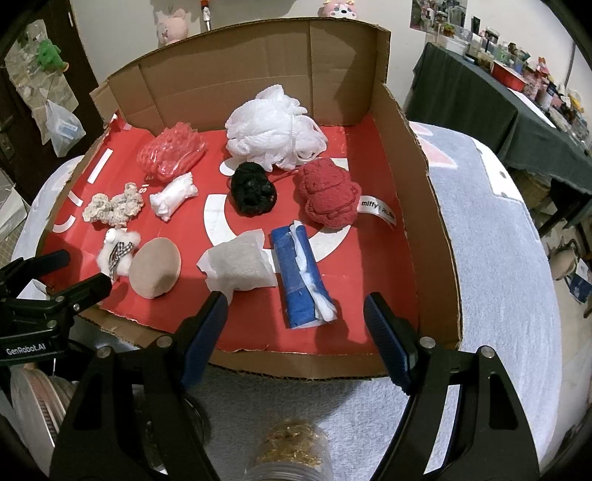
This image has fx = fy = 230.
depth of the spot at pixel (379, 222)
0.173 meters
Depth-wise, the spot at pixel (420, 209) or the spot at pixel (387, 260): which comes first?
the spot at pixel (420, 209)
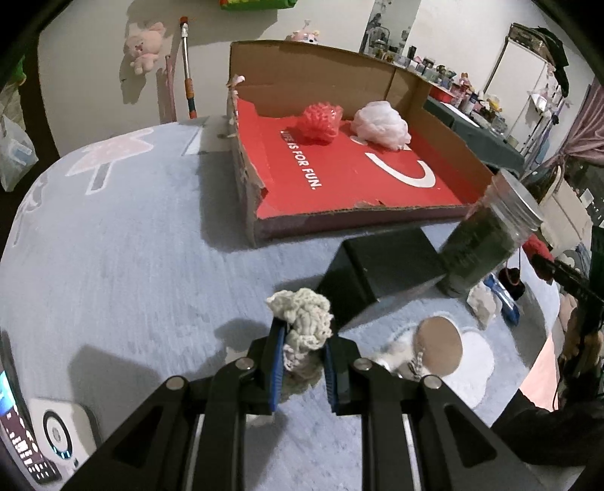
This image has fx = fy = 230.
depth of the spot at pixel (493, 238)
0.138 meters
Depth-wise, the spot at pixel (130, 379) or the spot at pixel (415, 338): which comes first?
the spot at pixel (130, 379)
